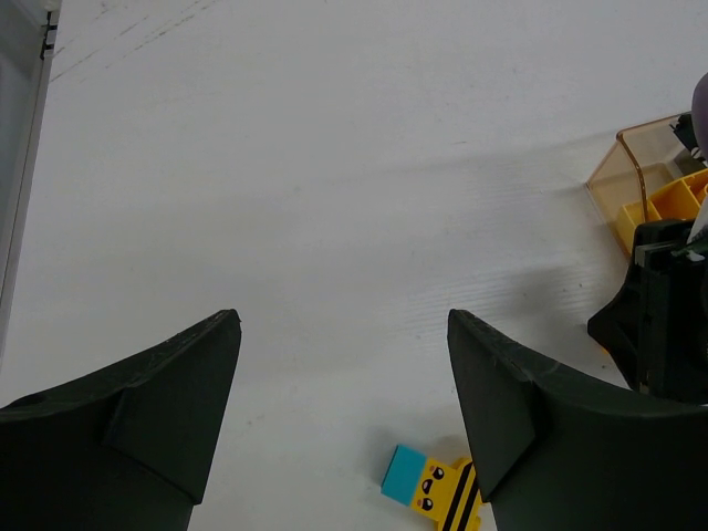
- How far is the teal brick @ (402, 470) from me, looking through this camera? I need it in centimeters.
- 26.8cm
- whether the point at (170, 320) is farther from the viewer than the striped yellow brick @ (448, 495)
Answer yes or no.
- yes
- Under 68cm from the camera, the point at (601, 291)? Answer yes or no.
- yes
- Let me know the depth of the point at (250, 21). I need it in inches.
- 17.9in
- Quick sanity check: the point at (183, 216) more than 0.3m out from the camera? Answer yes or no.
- yes
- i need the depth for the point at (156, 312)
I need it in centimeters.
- 34.8cm
